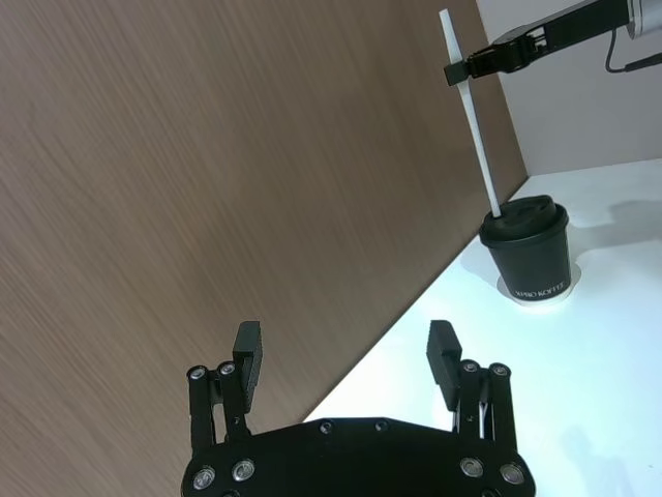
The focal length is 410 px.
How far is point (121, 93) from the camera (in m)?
0.336
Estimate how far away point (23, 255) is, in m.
0.296
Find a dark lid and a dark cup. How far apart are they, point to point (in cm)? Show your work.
Dark lid: pixel (528, 216), depth ≈ 40.7 cm
Dark cup: pixel (524, 240), depth ≈ 40.5 cm
Difference across the image ≈ 2.4 cm
Depth difference = 40.7 − 40.5 = 0.2 cm
Total distance = √(difference across the image² + depth difference²) = √(2.4² + 0.2²) = 2.4 cm
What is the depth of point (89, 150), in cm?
32.2
